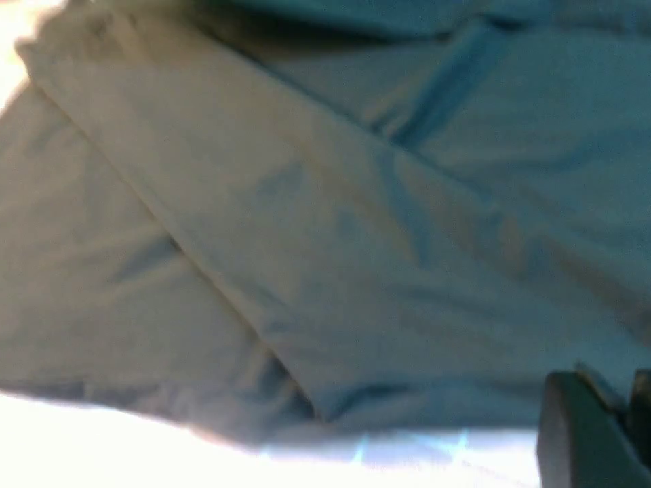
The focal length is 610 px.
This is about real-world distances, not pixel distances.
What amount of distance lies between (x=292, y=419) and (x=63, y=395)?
145 mm

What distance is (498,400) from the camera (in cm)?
31.0

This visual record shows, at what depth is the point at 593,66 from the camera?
1.329ft

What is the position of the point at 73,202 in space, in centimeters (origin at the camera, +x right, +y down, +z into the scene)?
(-18.0, -3.0, 46.2)

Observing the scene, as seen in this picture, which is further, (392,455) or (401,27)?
(401,27)

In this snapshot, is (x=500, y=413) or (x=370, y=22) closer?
(x=500, y=413)

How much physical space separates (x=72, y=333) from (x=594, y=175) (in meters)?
0.337

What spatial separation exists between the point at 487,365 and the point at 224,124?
0.264 metres

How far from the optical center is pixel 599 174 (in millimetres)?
362

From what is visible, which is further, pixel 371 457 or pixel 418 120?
pixel 418 120

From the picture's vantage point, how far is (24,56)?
1.862 ft

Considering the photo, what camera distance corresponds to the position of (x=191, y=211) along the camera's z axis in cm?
42.9

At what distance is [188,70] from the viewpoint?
19.87 inches

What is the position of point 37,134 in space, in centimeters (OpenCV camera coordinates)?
(-22.6, -8.6, 51.1)

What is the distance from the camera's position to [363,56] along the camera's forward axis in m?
0.463

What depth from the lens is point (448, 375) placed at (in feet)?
1.062

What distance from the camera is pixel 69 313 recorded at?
1.347 feet

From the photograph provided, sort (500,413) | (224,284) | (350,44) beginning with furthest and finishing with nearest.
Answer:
(350,44) > (224,284) > (500,413)

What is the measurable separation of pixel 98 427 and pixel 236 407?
3.26 inches

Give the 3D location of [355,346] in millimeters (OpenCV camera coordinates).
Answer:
(17, 58, 346)

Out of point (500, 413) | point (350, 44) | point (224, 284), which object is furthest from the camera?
point (350, 44)

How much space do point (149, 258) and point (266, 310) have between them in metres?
0.096

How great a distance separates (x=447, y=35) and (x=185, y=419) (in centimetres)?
31.9
